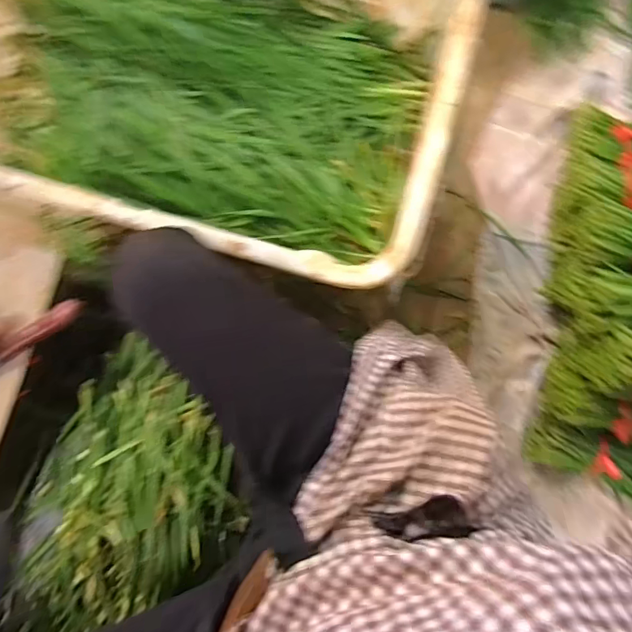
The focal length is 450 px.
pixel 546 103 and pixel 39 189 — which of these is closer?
pixel 39 189

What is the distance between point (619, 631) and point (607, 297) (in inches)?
20.17

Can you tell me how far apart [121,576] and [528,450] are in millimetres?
649

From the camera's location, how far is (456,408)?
39.8 centimetres

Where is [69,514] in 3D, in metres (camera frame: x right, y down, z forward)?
(-0.300, 0.239, 0.603)

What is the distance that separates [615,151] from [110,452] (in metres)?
0.884

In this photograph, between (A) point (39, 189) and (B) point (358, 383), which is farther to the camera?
(A) point (39, 189)

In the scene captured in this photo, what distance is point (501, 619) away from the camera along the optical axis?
21.0 centimetres

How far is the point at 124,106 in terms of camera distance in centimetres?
66.8

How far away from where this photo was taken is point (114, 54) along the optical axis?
67.5 centimetres

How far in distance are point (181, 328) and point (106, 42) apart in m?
0.502

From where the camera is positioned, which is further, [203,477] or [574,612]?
[203,477]

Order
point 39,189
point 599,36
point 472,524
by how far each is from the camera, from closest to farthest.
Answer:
1. point 472,524
2. point 39,189
3. point 599,36

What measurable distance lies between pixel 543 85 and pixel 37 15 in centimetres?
91.7

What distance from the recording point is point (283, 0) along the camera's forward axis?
674mm

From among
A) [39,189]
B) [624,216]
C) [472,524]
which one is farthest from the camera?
[624,216]

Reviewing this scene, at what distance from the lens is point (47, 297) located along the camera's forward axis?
24.08 inches

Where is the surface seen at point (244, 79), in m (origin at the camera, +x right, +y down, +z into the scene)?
(-0.110, -0.374, 0.678)

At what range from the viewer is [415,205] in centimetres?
51.3

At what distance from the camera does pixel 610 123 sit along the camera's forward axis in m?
0.760

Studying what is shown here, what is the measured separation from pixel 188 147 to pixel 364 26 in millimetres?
340

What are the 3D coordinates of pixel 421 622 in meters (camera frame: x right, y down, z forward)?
(0.053, 0.149, 0.232)

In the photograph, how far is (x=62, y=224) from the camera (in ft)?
3.065
